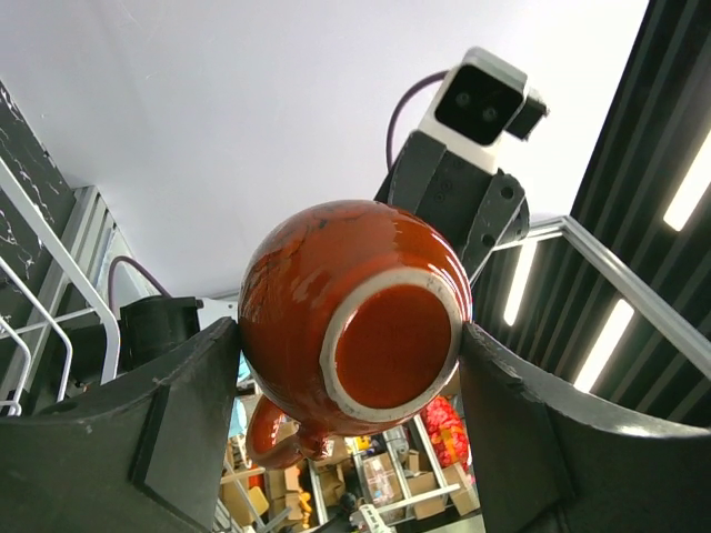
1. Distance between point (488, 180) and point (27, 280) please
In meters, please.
0.475 meters
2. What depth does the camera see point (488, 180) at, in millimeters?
251 millimeters
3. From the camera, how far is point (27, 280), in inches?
17.9 inches
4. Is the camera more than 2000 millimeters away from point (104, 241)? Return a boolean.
false
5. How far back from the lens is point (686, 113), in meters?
1.868 meters
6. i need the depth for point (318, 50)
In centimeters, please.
63.6 centimeters
